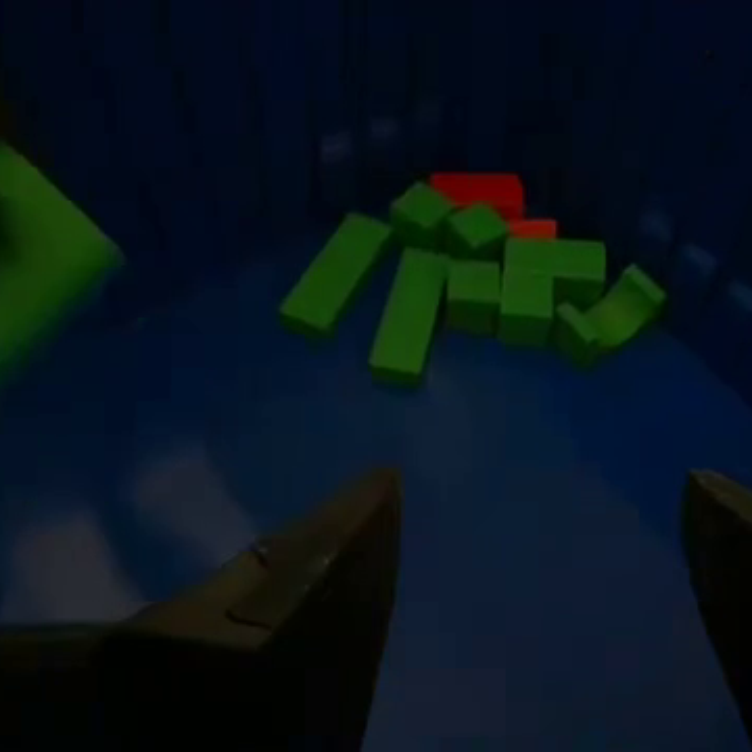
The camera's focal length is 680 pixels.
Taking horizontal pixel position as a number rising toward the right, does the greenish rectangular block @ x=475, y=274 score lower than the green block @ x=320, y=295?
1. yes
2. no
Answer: 2
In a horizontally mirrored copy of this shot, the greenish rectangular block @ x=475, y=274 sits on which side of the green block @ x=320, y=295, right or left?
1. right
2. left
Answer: 2
